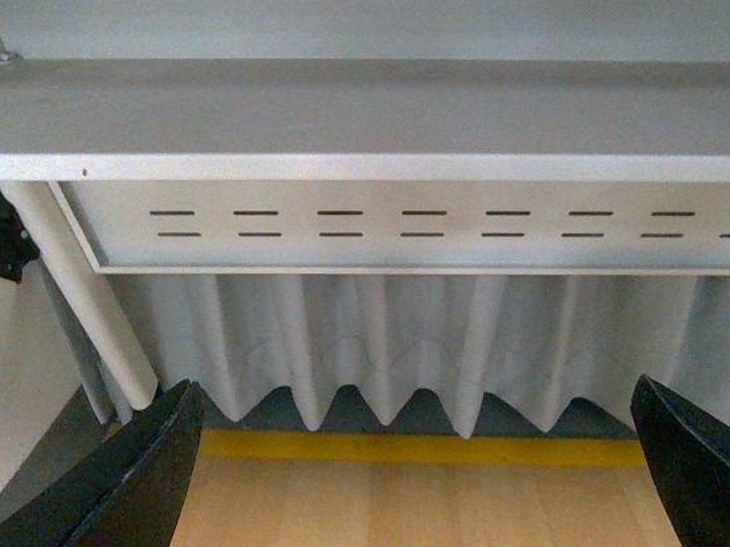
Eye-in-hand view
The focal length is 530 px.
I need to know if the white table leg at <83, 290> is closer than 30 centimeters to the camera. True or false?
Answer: False.
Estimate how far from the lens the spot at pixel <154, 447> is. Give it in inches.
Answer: Roughly 3.1 inches.
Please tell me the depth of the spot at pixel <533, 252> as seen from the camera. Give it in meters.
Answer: Roughly 0.567 meters.
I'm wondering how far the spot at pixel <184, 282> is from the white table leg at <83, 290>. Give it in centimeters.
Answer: Roughly 15.4 centimeters.
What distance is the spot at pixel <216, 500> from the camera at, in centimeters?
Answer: Roughly 74.4 centimeters.
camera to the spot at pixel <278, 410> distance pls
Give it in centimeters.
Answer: Roughly 84.3 centimeters.
